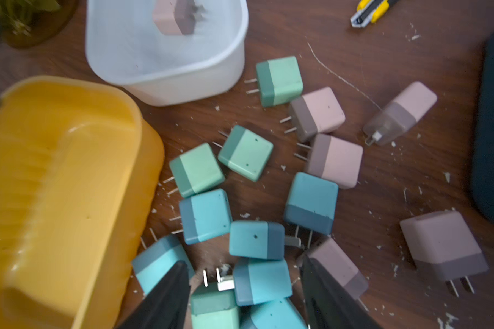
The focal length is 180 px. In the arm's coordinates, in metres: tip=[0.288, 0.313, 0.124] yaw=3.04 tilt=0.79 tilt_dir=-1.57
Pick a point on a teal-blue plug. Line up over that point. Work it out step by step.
Teal-blue plug: at (259, 280)
Where the gripper would land: (247, 254)
Error right in the image ≈ 0.010 m
Error up in the image ≈ -0.019 m
Image right, in the arm's axes = (cos(yaw), sin(yaw)) = (cos(3.04), sin(3.04)) = (-0.995, 0.101)
Image up, in the arm's axes = (-sin(yaw), cos(yaw)) = (-0.101, -0.995)
Move = error right * image right + error up * image up = 0.010 * (-0.995, 0.101) + (-0.019) * (-0.101, -0.995) = (-0.008, 0.020) m
Goal = tip + move = (0.288, 0.313) + (-0.008, 0.020) = (0.280, 0.333) m
Length of the move = sqrt((-0.008)^2 + 0.020^2) = 0.022 m
Lined up already (within 0.02 m)? 0.022 >= 0.02, so no
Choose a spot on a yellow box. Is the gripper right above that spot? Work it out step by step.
Yellow box: at (65, 152)
Where the gripper would land: (247, 254)
Error right in the image ≈ -0.241 m
Error up in the image ≈ 0.107 m
Image right, in the arm's axes = (cos(yaw), sin(yaw)) = (cos(3.04), sin(3.04)) = (-0.995, 0.101)
Image up, in the arm's axes = (-sin(yaw), cos(yaw)) = (-0.101, -0.995)
Move = error right * image right + error up * image up = -0.241 * (-0.995, 0.101) + 0.107 * (-0.101, -0.995) = (0.229, -0.131) m
Goal = tip + move = (0.288, 0.313) + (0.229, -0.131) = (0.517, 0.182) m
Length of the move = sqrt(0.229^2 + (-0.131)^2) = 0.264 m
Lined up (within 0.02 m)? 0.264 >= 0.02, so no
